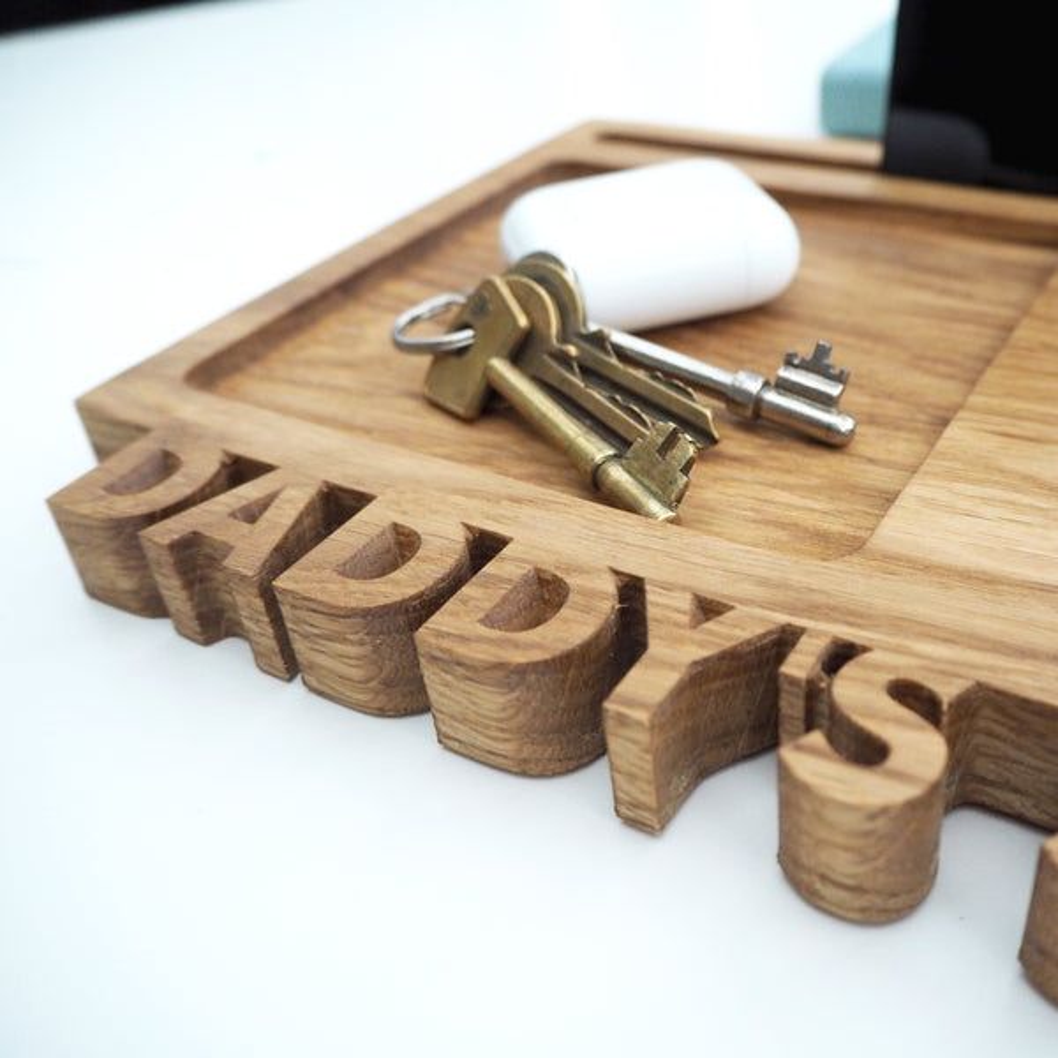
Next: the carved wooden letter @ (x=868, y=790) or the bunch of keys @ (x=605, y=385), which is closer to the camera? The carved wooden letter, by the look of it.
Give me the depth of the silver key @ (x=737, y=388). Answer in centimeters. I'd say 31.1 cm.
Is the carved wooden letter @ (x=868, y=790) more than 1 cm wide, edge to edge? Yes.
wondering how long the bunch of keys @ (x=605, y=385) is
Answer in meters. Approximately 0.077 m.
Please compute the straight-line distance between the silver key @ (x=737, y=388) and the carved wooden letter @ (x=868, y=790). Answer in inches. They're about 3.7 in apart.
